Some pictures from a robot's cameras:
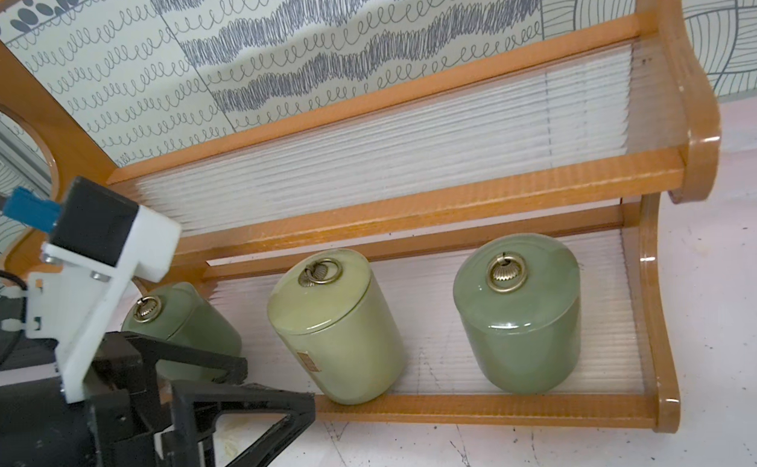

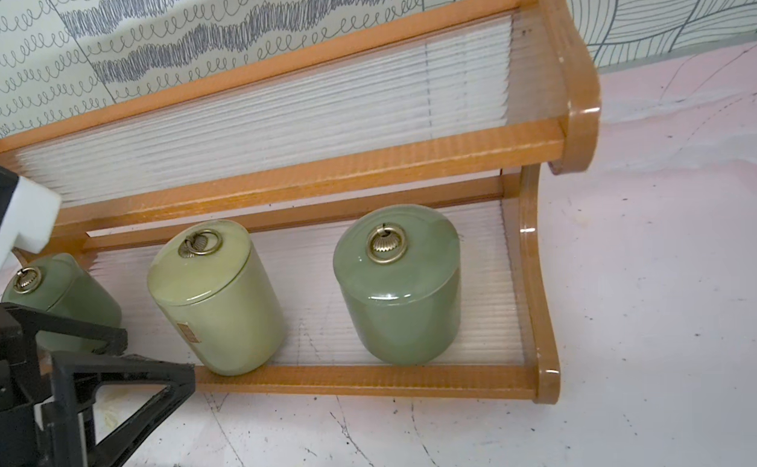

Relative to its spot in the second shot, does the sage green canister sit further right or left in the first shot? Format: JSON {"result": "right"}
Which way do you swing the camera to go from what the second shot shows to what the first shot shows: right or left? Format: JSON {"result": "left"}
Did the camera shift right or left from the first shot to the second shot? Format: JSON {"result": "right"}
